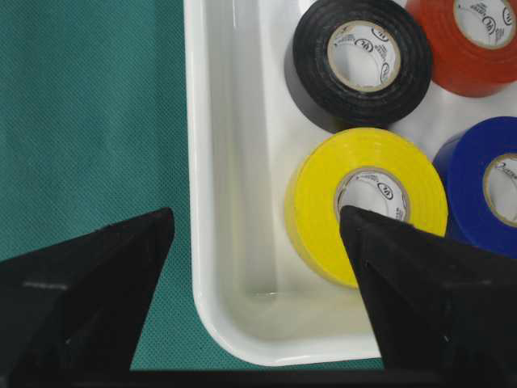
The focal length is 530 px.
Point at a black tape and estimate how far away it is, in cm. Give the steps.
Location: (380, 108)
Endpoints: (294, 63), (431, 63)
Apparent span = 431 - 294 = 137 px
Physical span ~ 6.9 cm
Depth = focal length * physical span / apparent span = 530 * 6.9 / 137 = 26.7 cm
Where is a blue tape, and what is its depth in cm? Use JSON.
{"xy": [462, 162], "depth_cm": 25.1}
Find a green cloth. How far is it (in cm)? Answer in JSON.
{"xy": [94, 153], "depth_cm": 24.0}
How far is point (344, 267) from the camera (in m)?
0.230
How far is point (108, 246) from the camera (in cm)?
11.2
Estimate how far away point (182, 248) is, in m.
0.239
